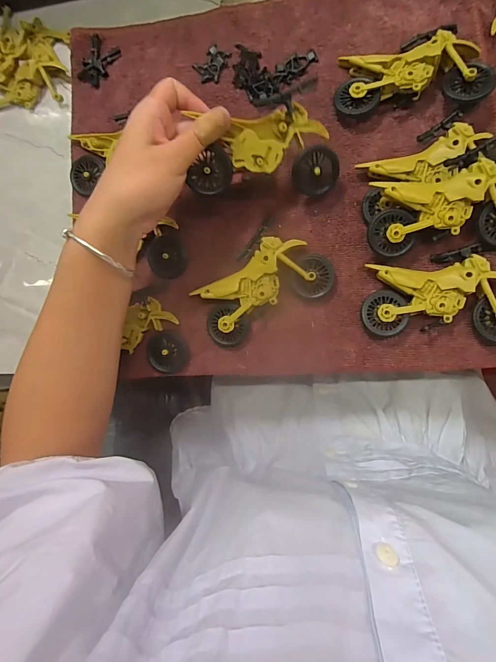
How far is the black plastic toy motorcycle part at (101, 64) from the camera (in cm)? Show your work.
Endpoints: (102, 39), (78, 79)
Actual size ≈ 4.6 cm
Size in the image = √((102 - 78)² + (79 - 39)²) = 47 px
Focal length ≈ 350 px
Depth = focal length · actual size / size in the image = 350 · 4.6 / 47 = 34.3 cm
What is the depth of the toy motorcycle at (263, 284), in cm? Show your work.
Endpoints: (209, 335), (332, 264)
Actual size ≈ 12.2 cm
Size in the image = √((332 - 209)² + (335 - 264)²) = 142 px
Depth = focal length · actual size / size in the image = 350 · 12.2 / 142 = 30.1 cm
